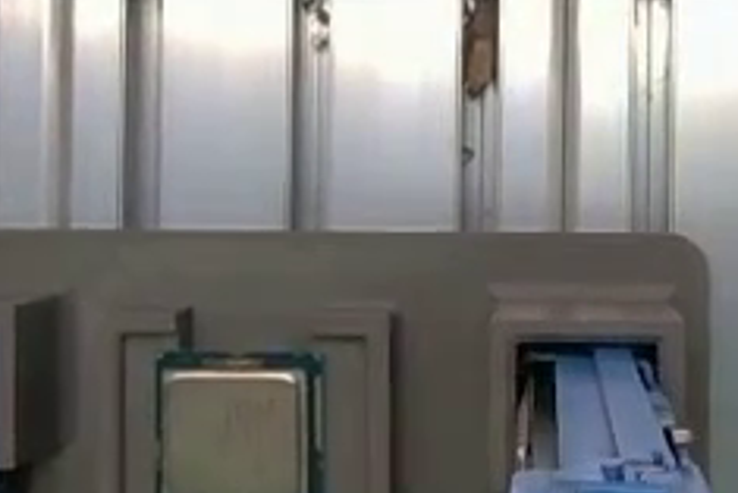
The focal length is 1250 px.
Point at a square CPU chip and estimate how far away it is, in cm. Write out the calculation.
Pixel: (240, 412)
Opposite edges: (158, 436), (318, 436)
Apparent size = 318 - 158 = 160 px
True size ≈ 3.5 cm
Depth = focal length * true size / apparent size = 1250 * 3.5 / 160 = 27.3 cm
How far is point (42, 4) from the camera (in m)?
0.296
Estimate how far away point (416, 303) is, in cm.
28.2
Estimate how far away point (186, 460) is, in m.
0.272
